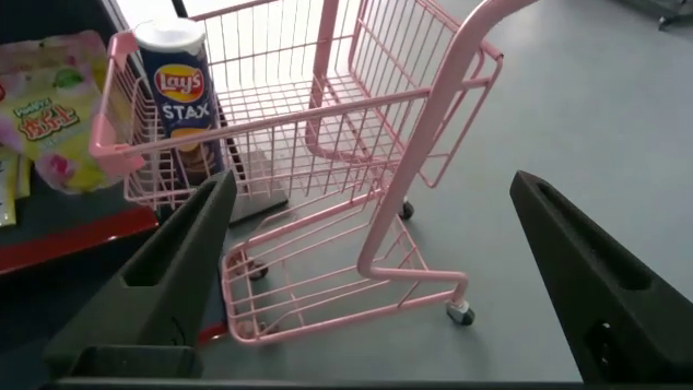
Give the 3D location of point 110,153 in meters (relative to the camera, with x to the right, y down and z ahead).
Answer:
(-0.239, -0.042, 0.360)

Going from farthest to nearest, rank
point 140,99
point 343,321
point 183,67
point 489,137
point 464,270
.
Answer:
point 489,137, point 464,270, point 343,321, point 140,99, point 183,67

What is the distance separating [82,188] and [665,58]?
2.590 m

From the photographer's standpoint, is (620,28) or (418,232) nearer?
(418,232)

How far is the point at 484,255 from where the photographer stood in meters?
1.127

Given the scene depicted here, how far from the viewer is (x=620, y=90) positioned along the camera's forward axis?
1712 millimetres

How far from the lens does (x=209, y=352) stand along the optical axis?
943 millimetres

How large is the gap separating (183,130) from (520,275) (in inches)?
40.35

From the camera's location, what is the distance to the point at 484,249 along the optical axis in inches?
44.81

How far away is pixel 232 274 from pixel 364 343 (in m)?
0.401

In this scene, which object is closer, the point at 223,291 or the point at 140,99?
the point at 140,99

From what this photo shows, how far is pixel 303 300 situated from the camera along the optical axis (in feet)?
3.299

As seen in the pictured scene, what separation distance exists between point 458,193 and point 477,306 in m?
0.410

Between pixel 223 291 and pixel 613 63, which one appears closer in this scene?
pixel 223 291

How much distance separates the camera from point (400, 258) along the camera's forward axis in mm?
1121

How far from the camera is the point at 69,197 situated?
23.94 inches

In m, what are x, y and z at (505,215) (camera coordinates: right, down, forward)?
(0.539, 0.071, 1.220)

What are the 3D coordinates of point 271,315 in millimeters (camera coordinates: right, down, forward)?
(-204, 327, 971)

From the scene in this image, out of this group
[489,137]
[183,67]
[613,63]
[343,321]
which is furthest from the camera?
[613,63]

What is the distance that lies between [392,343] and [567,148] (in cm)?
108.6

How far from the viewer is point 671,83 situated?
68.83 inches

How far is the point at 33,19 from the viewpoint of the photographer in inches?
23.39

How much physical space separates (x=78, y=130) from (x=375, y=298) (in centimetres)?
79.2
